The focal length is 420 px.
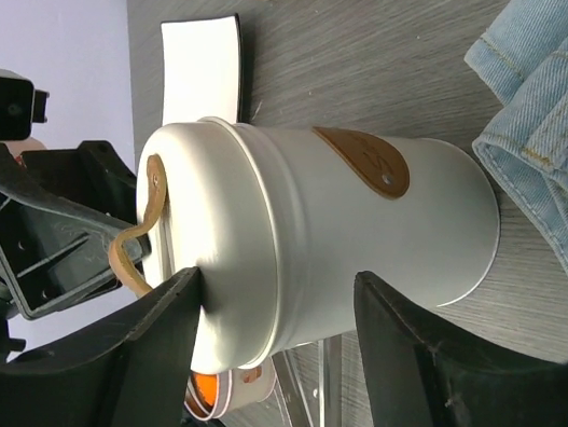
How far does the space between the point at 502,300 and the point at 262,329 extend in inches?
5.91

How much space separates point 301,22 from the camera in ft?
1.174

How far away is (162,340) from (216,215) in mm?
51

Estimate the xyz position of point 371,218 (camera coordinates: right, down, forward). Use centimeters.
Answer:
(3.6, 0.2, 17.3)

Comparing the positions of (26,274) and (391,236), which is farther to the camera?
(26,274)

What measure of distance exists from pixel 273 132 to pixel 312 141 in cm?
1.8

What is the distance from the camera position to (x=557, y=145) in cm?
14.6

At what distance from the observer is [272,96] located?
15.69 inches

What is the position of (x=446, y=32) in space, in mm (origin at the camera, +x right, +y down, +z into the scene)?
(95, -105, 249)

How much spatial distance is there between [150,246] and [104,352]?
11.2 cm

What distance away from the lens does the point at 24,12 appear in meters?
0.721

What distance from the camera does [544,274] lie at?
0.210 m

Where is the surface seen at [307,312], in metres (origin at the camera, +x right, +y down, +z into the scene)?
(0.009, 0.037, 0.159)

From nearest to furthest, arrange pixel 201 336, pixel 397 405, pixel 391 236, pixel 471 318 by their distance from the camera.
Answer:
pixel 397 405
pixel 201 336
pixel 391 236
pixel 471 318

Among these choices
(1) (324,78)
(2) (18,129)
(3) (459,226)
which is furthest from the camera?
(1) (324,78)

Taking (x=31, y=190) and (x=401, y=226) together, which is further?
(x=31, y=190)

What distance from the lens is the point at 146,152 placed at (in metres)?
0.180

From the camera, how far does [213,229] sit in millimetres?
140

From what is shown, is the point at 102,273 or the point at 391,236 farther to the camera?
the point at 102,273

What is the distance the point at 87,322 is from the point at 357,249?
76.1 cm

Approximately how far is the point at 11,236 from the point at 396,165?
0.201 metres

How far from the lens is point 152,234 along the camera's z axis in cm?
17.9

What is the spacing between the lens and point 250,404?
468 mm
